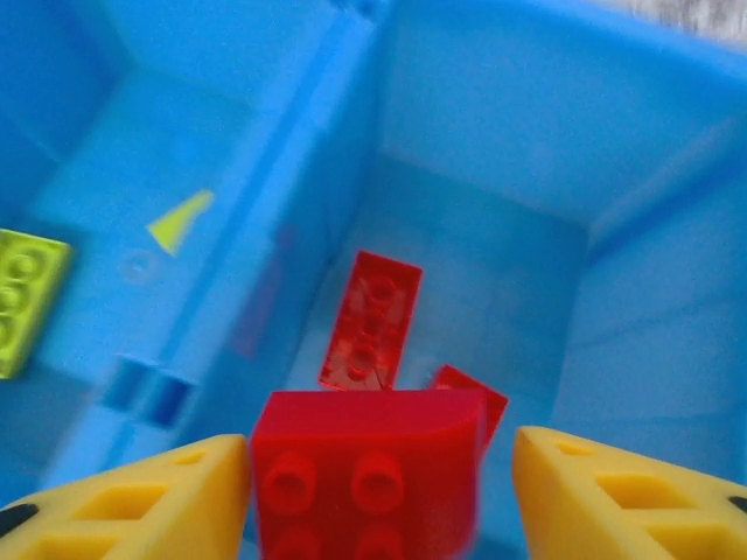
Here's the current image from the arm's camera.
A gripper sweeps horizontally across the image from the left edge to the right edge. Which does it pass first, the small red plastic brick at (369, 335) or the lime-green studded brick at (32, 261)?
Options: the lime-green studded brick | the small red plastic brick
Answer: the lime-green studded brick
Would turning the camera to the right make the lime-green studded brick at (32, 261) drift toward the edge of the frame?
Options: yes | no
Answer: yes
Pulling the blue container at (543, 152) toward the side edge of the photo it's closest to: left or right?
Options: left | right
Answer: right
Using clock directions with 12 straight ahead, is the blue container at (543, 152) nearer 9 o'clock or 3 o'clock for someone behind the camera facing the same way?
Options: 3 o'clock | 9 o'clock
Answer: 3 o'clock
